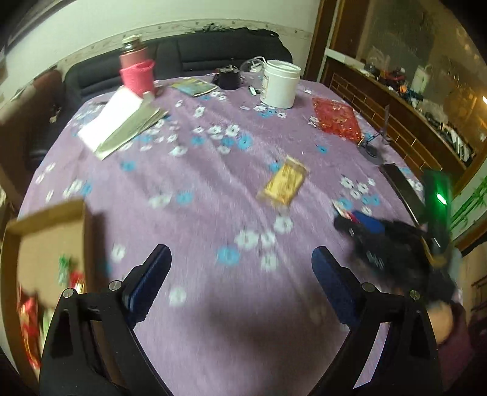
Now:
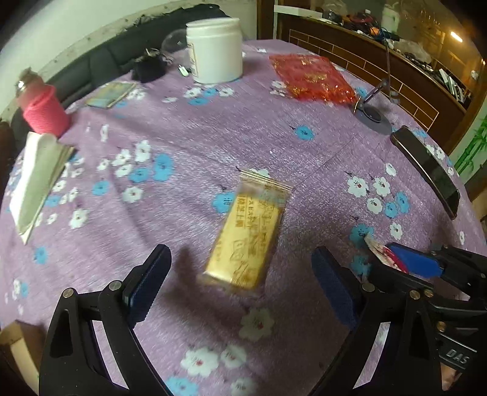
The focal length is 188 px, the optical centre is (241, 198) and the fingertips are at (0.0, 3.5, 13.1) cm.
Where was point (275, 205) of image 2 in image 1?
[301, 174]
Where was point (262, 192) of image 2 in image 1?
[296, 167]
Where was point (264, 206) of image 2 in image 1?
[296, 172]
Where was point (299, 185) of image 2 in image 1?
[313, 171]
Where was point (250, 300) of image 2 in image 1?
[282, 210]
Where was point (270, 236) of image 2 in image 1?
[297, 185]
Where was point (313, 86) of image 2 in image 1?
[335, 125]
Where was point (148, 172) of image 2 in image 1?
[234, 142]
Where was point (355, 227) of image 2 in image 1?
[341, 199]
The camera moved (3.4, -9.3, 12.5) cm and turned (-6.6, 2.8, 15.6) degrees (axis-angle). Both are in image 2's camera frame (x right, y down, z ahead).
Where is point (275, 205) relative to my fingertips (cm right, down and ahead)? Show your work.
In image 1: (301, 174)
Lens distortion: small
Without the rotation = (301, 174) rotated by (6.6, -2.8, -15.6) degrees = (281, 138)
Disparity in y = 138 − 205 = -67 px
Pixels from centre = 138 − 198 = -60 px
Depth = (focal length × move down − pixels from centre × move ahead) / disparity = (188 × (-9.3) − (-60) × 12.5) / (-67) = (-1748.4 − (-750)) / (-67) = -998.4 / (-67) = 14.9 cm
Right of the camera = (x − centre x) × depth / focal length = (275 − 241) × 14.9 / 188 = 2.7 cm
Down from the camera = (y − centre y) × depth / focal length = (205 − 198) × 14.9 / 188 = 0.6 cm
From the fingertips = (right, down, depth) − fingertips = (2.7, 0.6, 14.9) − (0.0, 3.5, 13.1) = (2.7, -2.9, 1.8) cm
Between the fingers? no
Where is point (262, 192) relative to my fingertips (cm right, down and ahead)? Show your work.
In image 1: (296, 167)
Lens distortion: small
Without the rotation = (296, 167) rotated by (6.6, -2.8, -15.6) degrees = (274, 132)
Disparity in y = 132 − 192 = -60 px
Pixels from centre = 132 − 198 = -66 px
Depth = (focal length × move down − pixels from centre × move ahead) / disparity = (188 × (-9.3) − (-66) × 12.5) / (-60) = (-1748.4 − (-825)) / (-60) = -923.4 / (-60) = 15.4 cm
Right of the camera = (x − centre x) × depth / focal length = (262 − 241) × 15.4 / 188 = 1.7 cm
Down from the camera = (y − centre y) × depth / focal length = (192 − 198) × 15.4 / 188 = -0.5 cm
From the fingertips = (right, down, depth) − fingertips = (1.7, -0.5, 15.4) − (0.0, 3.5, 13.1) = (1.7, -4.0, 2.3) cm
Between the fingers? no
